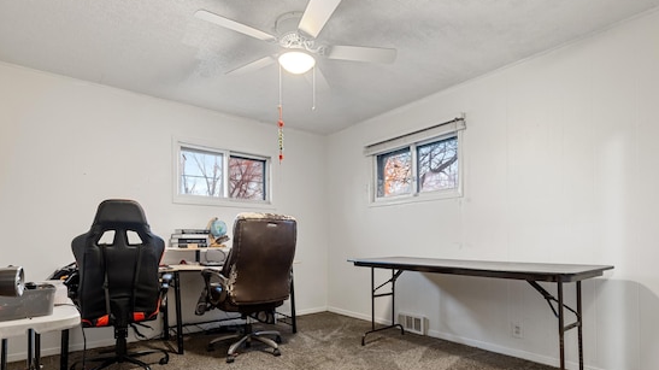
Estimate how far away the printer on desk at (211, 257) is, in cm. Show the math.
Edge pixels: (198, 255), (227, 256)
Real span ≈ 30.7 cm
Apparent span = √((227 − 198)² + (256 − 255)²) = 29 px
Focal length ≈ 370 px
Depth = focal length × real span ÷ apparent span = 370 × 30.7 ÷ 29 = 391.7 cm
